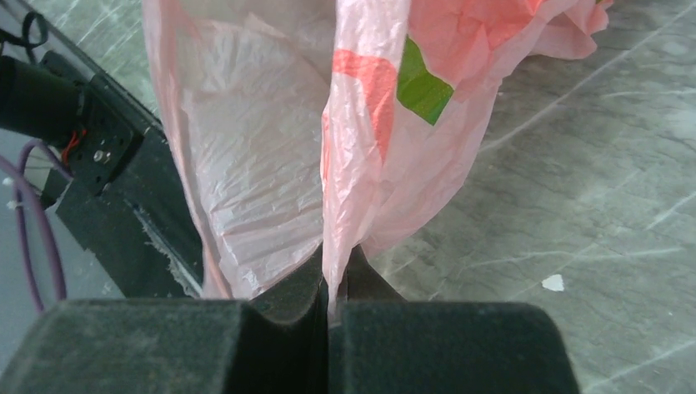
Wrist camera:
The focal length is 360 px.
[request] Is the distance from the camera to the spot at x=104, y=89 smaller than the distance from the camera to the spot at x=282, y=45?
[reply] no
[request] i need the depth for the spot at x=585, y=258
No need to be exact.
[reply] Around 0.18 meters.
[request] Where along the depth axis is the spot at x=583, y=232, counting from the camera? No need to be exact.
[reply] Somewhere near 0.18 meters.
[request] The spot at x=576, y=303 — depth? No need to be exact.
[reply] Looks like 0.18 meters.
